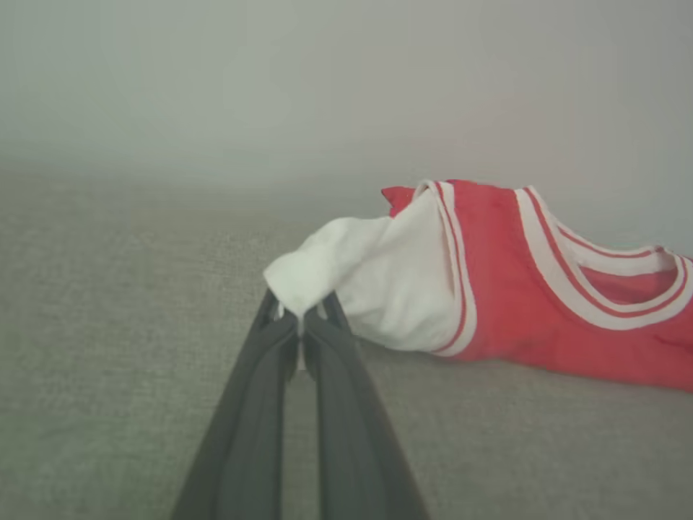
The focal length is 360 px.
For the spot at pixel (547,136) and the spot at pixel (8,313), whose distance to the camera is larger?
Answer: the spot at pixel (547,136)
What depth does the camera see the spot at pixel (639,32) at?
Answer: 308 millimetres
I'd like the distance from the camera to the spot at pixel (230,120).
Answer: 331 millimetres
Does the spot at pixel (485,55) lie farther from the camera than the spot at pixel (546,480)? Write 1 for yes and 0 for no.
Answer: 1
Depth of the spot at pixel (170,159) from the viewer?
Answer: 353 millimetres
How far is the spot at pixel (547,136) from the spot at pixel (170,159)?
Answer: 391 millimetres
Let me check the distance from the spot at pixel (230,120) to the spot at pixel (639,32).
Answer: 376 millimetres
